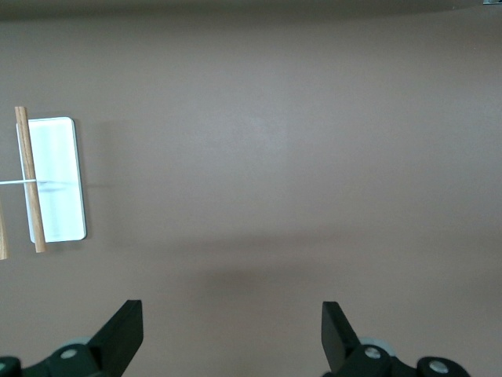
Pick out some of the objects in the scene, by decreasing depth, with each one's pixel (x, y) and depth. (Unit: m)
- wooden stick: [21, 112]; 0.484 m
- wooden stick: [4, 246]; 0.477 m

